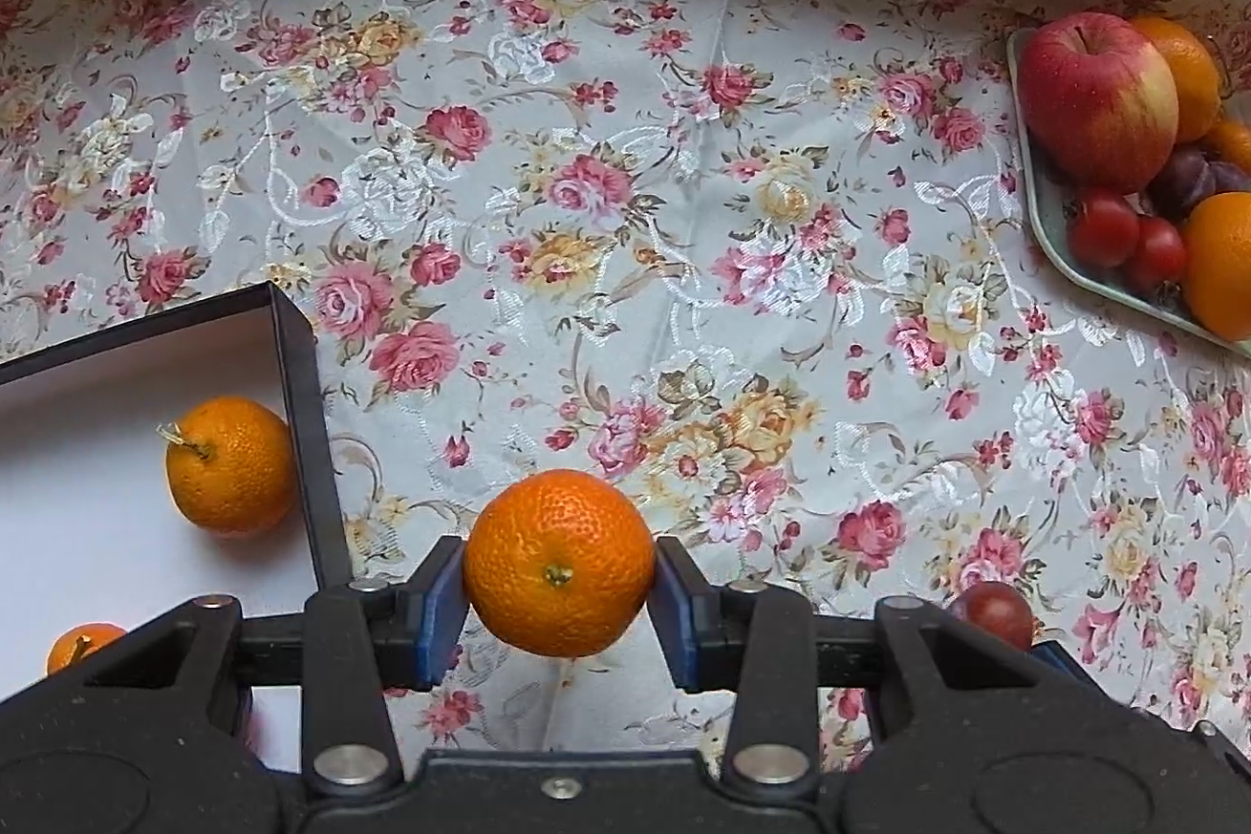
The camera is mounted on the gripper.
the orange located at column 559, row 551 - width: 3.7 centimetres.
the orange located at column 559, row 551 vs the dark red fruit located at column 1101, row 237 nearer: The orange.
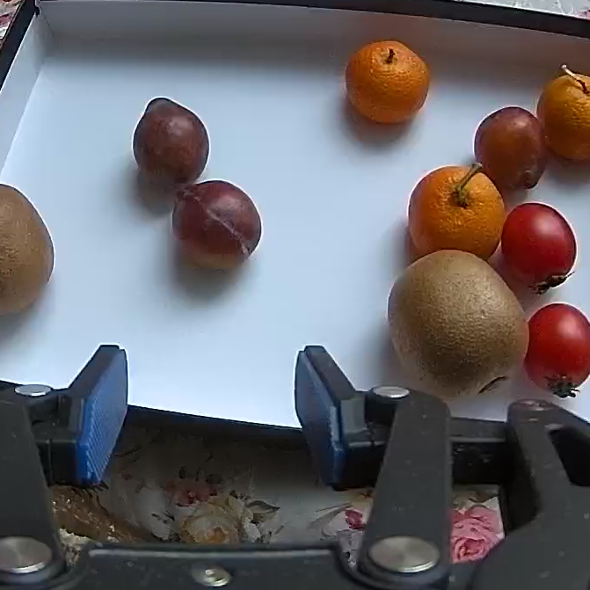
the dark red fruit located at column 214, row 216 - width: 3.7 centimetres.
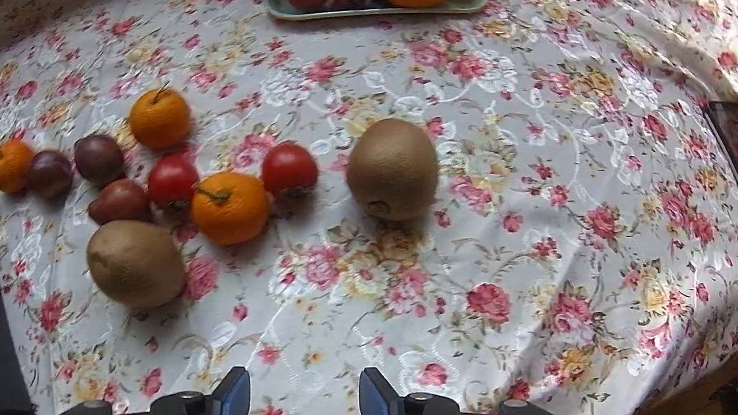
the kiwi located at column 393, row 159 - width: 4.9 centimetres.
